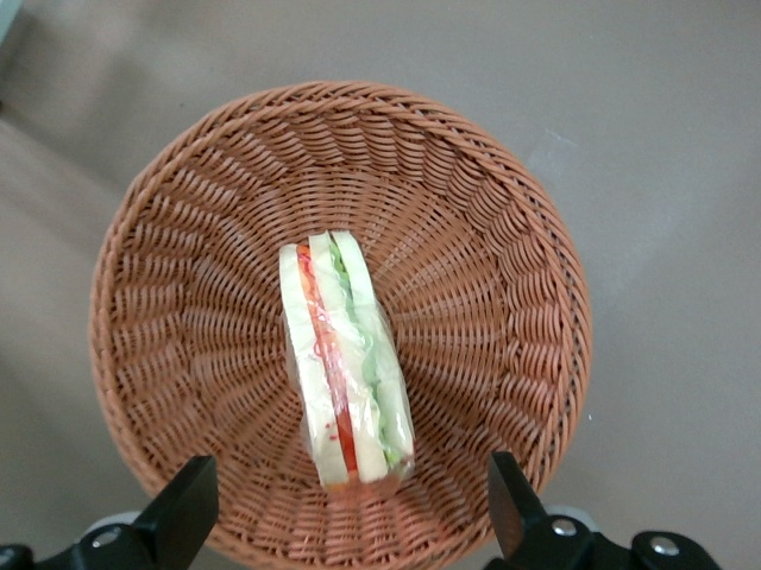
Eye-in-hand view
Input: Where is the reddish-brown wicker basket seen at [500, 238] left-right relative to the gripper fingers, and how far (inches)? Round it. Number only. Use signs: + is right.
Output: 3
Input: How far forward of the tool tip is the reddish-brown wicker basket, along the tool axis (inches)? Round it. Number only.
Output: 5
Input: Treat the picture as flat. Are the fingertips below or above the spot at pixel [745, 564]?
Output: above
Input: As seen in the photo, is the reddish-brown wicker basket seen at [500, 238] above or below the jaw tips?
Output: above
